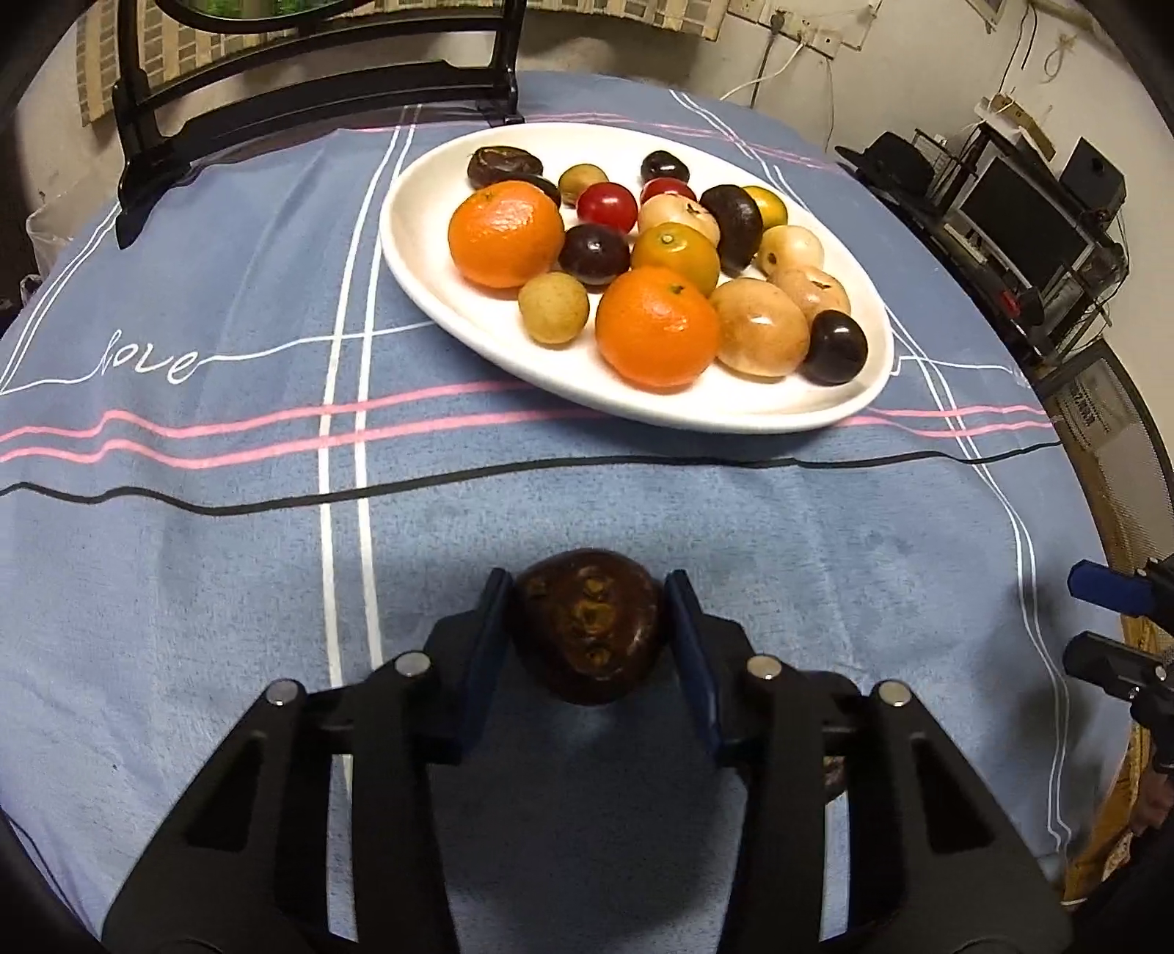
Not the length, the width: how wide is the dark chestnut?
about 0.037 m
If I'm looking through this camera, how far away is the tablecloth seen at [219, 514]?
about 0.114 m
